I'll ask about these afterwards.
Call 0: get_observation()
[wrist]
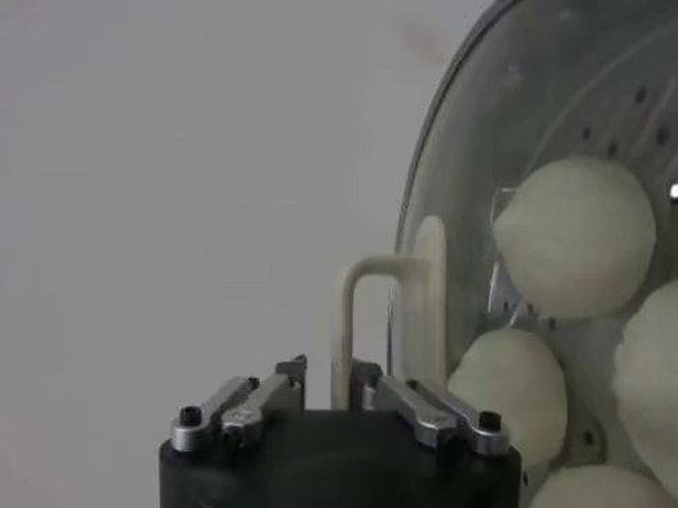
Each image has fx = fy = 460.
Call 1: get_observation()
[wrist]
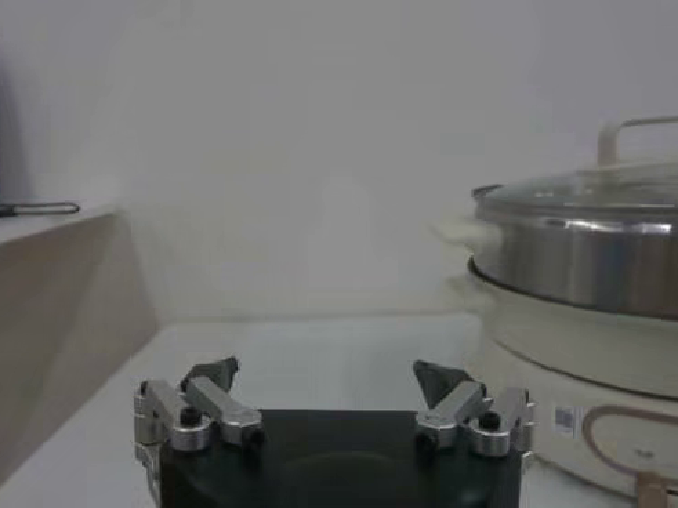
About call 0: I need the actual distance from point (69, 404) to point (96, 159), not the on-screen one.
Best guess: 259 mm.

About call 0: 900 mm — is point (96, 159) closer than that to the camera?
Yes

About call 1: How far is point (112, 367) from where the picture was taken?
About 789 mm.

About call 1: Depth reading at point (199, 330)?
Around 706 mm.

